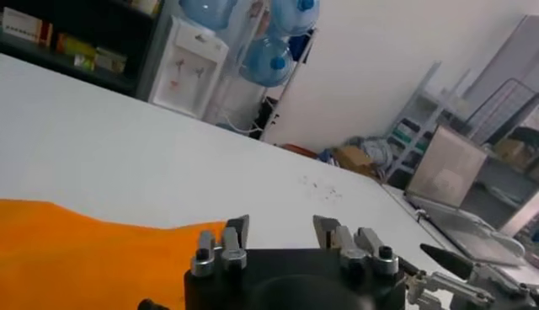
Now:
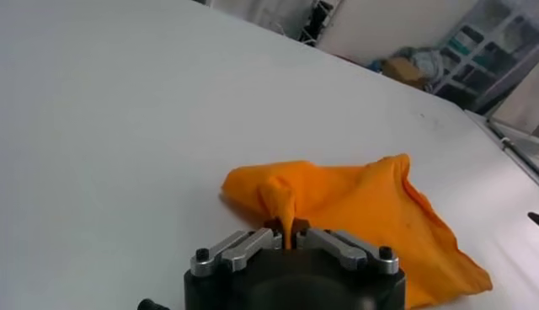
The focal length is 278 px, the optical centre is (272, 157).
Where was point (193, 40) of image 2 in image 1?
[14, 99]
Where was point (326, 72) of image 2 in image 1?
[197, 139]
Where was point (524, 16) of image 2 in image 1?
[448, 110]
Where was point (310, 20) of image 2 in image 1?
[259, 113]
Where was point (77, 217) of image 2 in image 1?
out of view
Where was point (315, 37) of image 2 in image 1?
[262, 127]
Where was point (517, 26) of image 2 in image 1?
[449, 119]
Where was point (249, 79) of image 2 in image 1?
[65, 136]
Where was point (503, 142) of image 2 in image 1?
[417, 214]
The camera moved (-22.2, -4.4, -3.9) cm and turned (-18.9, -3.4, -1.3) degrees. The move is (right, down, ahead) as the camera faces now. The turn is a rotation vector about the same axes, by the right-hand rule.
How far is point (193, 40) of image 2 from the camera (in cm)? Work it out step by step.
Same point in image 1: (14, 99)
Lens distortion: small
Corrected for the turn = (14, 99) rotated by (18.9, 3.4, 1.3) degrees = (14, -8)
Disparity in x = 14 - 193 = -179 px
Pixels from centre = 14 - 272 = -258 px
Depth = (focal length * move right - pixels from centre * move ahead) / disparity = (278 * (-22.2) - (-258) * (-3.9)) / (-179) = (-6171.6 - 1006.2) / (-179) = -7177.8 / (-179) = 40.1 cm
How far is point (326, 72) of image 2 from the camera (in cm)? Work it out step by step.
Same point in image 1: (197, 139)
Lens distortion: small
Corrected for the turn = (197, 139) rotated by (18.9, 3.4, 1.3) degrees = (211, 41)
Disparity in x = 211 - 326 = -115 px
Pixels from centre = 211 - 272 = -61 px
Depth = (focal length * move right - pixels from centre * move ahead) / disparity = (278 * (-22.2) - (-61) * (-3.9)) / (-115) = (-6171.6 - 237.9) / (-115) = -6409.5 / (-115) = 55.7 cm
